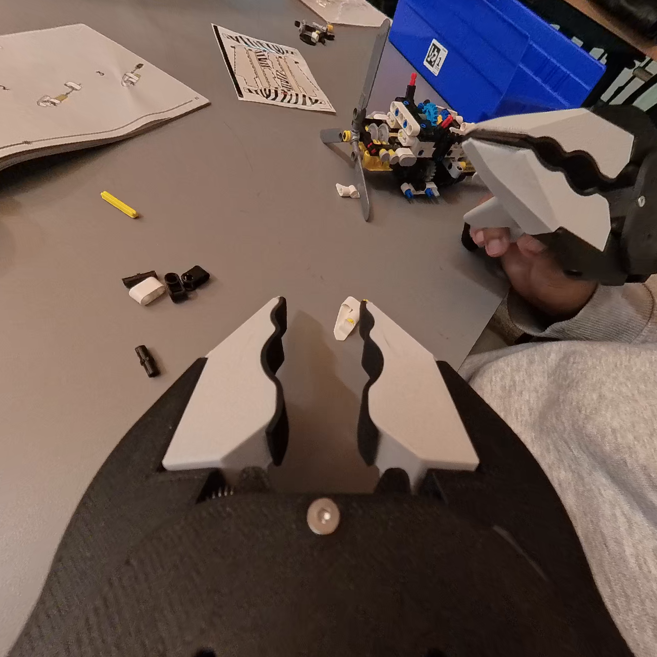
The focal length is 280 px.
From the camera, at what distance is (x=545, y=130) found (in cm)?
12.5

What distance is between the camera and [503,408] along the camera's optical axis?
0.167m

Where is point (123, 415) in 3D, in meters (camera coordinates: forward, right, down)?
(0.121, -0.090, 0.038)

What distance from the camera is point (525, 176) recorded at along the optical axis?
5.02 inches

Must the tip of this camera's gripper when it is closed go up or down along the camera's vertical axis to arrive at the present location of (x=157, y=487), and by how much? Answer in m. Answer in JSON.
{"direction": "down", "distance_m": 0.048}

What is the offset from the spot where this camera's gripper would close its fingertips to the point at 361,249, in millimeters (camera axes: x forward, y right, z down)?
(66, 26, -48)

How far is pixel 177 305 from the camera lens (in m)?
0.152

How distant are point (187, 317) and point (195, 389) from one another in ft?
0.271

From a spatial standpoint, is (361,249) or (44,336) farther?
(361,249)

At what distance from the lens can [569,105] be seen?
451 mm

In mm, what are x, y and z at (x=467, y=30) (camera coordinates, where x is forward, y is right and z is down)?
(377, 191, -408)

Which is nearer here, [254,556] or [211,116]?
[254,556]

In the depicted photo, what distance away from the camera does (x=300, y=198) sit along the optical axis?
225mm

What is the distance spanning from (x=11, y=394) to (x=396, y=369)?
0.507 feet

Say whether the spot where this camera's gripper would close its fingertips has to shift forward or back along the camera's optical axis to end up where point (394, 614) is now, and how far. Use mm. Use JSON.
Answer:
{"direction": "back", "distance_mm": 113}

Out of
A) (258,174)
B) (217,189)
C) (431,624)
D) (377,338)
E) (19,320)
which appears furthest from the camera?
(258,174)

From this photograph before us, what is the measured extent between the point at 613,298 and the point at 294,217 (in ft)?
0.860

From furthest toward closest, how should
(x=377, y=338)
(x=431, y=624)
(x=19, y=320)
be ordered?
(x=19, y=320), (x=377, y=338), (x=431, y=624)

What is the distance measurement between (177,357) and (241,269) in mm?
67

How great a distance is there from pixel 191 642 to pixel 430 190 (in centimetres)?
31.7

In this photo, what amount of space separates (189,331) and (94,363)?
4.2 cm

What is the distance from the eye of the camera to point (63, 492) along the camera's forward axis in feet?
0.341

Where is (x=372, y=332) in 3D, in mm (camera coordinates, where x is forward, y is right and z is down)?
(108, 17, 1)

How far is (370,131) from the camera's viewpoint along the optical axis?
23.1 cm

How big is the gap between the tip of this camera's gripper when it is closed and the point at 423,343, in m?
0.081

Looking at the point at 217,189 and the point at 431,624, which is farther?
the point at 217,189

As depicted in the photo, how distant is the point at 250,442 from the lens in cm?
6.7
